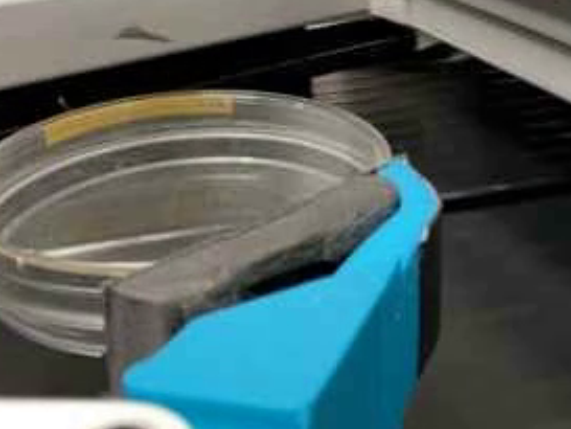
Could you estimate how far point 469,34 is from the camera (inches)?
14.0
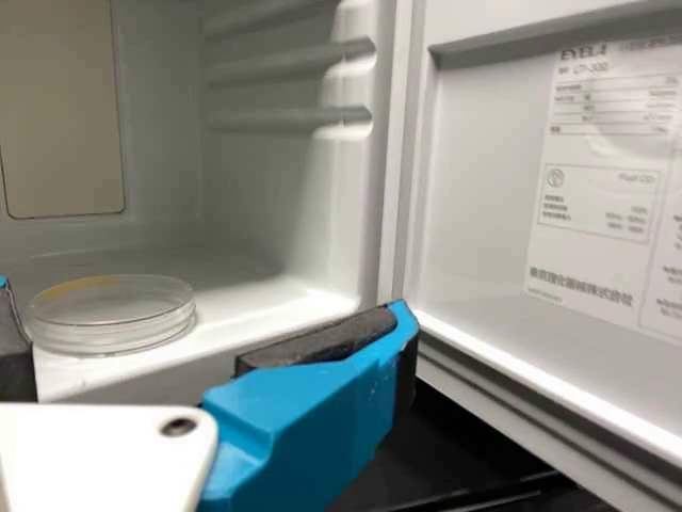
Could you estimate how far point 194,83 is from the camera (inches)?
21.5
